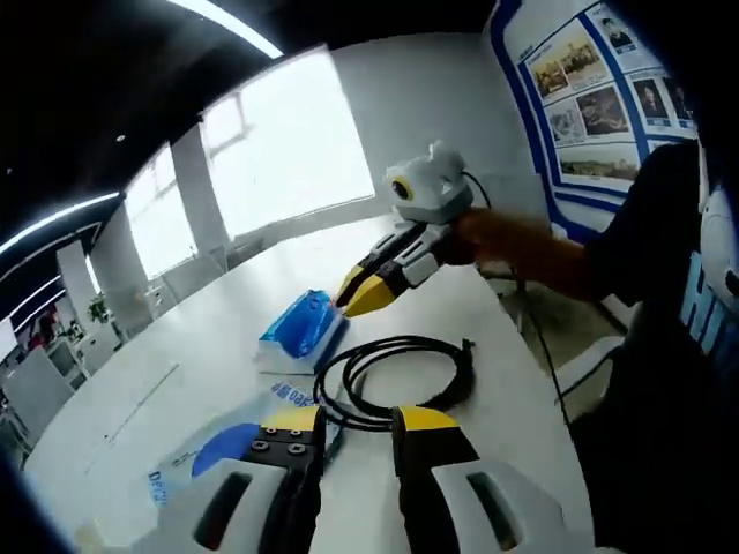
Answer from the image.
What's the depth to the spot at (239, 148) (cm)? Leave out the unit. 206.0
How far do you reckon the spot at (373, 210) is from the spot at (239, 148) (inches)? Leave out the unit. 65.3
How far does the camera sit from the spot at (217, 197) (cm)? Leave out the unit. 229.2
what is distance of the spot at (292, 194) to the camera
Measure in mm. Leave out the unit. 2250
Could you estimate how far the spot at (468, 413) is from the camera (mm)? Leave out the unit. 173
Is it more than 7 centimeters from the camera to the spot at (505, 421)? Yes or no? yes
